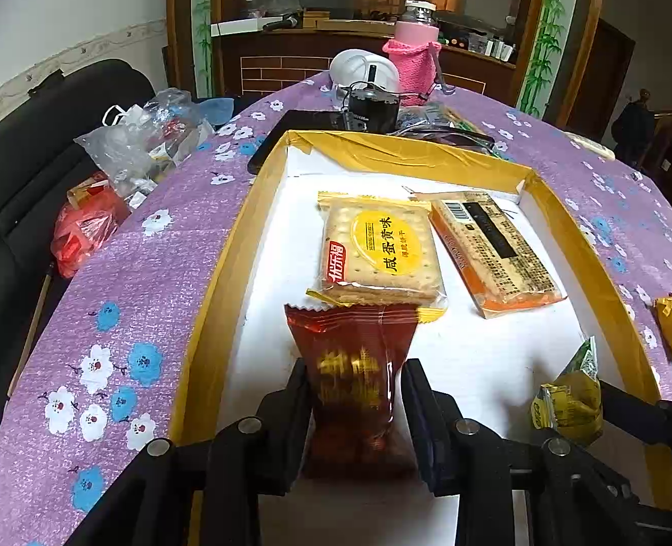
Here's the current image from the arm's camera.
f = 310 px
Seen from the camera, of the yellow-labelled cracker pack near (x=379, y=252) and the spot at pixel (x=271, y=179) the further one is the spot at pixel (x=271, y=179).
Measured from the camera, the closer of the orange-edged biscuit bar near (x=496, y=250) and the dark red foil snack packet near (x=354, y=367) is the dark red foil snack packet.
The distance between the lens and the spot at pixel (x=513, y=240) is 195 millimetres.
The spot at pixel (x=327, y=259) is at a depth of 168 millimetres.
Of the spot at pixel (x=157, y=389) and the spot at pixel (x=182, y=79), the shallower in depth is the spot at pixel (x=157, y=389).
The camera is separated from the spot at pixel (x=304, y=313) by 122 millimetres.
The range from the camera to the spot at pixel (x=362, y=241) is 181 millimetres.
